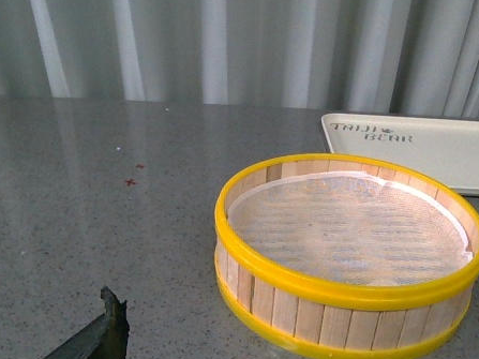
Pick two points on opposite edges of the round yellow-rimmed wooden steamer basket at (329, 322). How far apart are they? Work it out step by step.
True size ≈ 18.1 cm
Edges: (217, 238), (473, 281)
Apparent size = √((473 − 217)² + (281 − 238)²) = 260 px
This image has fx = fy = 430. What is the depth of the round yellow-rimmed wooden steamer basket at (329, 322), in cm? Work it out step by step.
Distance from the camera = focal length × true size ÷ apparent size = 430 × 18.1 ÷ 260 = 29.9 cm
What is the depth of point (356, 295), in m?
0.266
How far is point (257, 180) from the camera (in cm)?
41.7
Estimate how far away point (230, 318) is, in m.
0.330
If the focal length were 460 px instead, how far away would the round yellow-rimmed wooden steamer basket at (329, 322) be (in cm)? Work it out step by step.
Distance from the camera = focal length × true size ÷ apparent size = 460 × 18.1 ÷ 260 = 32.0 cm
